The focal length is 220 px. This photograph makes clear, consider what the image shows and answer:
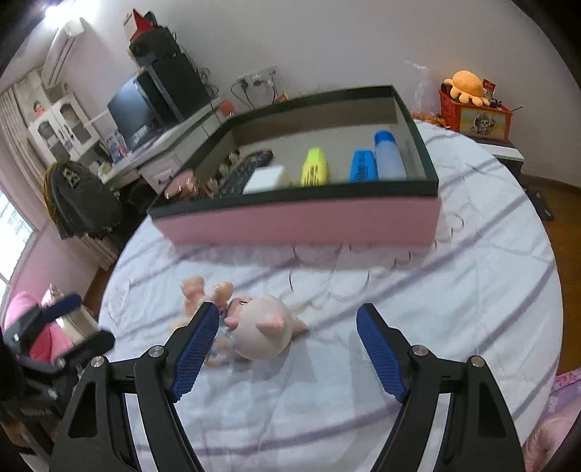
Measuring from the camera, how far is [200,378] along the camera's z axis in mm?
140

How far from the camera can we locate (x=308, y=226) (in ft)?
0.541

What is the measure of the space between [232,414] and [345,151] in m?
0.283

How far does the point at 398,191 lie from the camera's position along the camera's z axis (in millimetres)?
118

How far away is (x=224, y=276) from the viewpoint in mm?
195

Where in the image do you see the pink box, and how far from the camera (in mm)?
[298, 221], 164 mm

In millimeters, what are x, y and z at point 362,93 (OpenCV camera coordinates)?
(107, -219, 248)

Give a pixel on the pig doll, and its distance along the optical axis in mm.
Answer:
[263,332], 114 mm

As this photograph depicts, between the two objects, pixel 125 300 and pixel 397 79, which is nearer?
pixel 125 300

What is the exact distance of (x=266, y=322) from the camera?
0.372 feet

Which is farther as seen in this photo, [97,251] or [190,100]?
[97,251]

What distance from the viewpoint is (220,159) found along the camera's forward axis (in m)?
0.328

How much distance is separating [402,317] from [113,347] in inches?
7.66

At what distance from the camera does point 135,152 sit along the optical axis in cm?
105.7

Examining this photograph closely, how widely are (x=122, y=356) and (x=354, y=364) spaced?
0.756 feet

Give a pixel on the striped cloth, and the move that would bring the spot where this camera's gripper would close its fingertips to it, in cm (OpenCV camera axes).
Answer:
[454, 290], offset (10.8, -0.9, -1.5)

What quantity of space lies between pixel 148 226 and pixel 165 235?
0.357 ft

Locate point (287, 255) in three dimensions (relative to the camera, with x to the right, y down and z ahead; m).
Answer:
(0.001, 0.005, 0.185)

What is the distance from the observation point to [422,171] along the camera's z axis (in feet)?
0.433

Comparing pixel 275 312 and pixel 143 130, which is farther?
pixel 143 130
